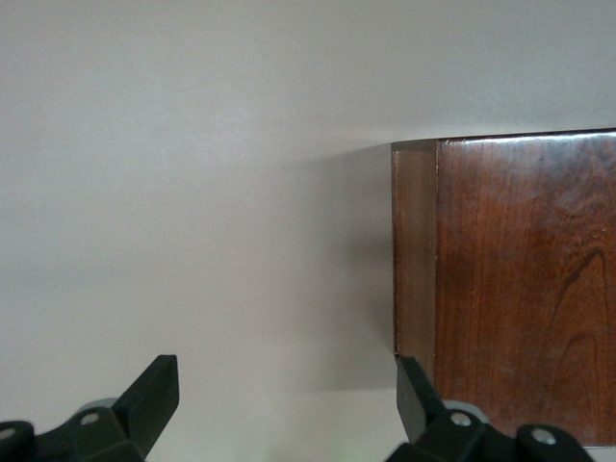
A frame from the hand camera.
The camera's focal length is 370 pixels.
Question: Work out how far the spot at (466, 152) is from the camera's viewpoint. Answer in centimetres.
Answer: Approx. 34.2 cm.

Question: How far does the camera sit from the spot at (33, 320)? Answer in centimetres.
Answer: Approx. 61.4 cm.

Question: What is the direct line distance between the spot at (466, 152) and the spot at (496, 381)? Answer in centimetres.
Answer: Approx. 24.4 cm.

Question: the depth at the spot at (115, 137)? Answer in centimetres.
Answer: Approx. 55.0 cm.

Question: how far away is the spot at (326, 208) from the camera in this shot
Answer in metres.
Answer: Approx. 0.569 m.

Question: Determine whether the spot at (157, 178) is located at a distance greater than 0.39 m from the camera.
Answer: Yes.

